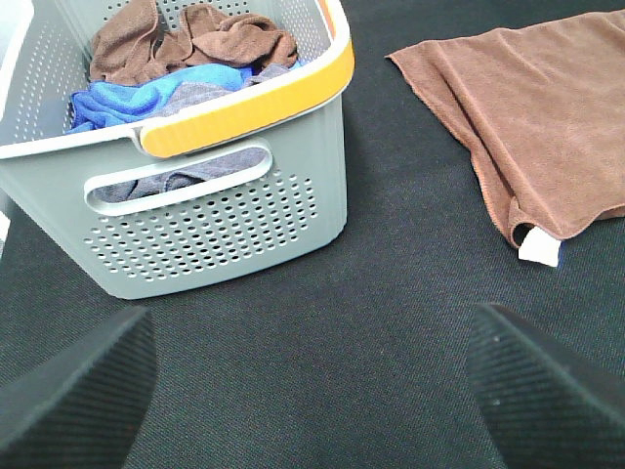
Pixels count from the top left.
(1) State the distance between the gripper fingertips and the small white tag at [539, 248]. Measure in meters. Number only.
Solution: 0.330
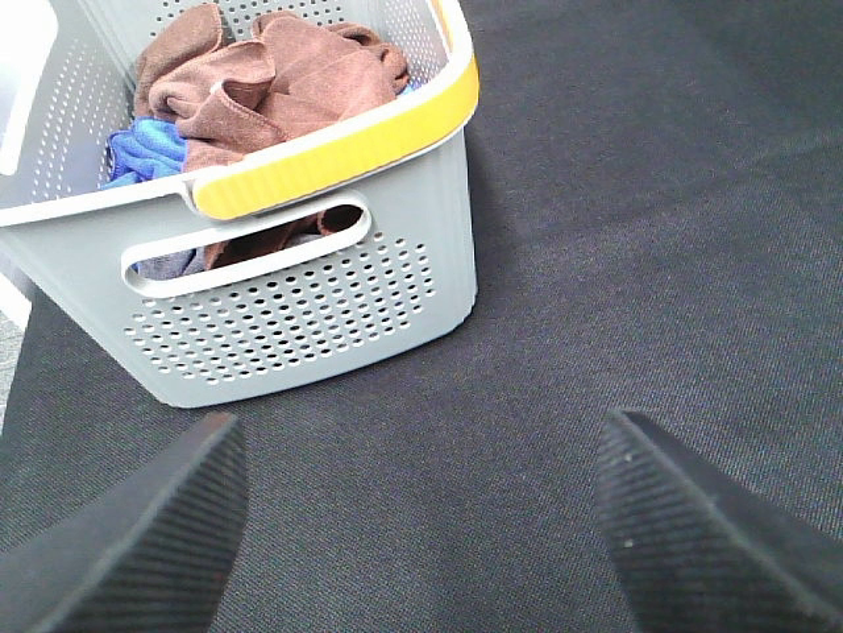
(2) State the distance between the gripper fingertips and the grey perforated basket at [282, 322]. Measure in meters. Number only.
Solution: 0.264
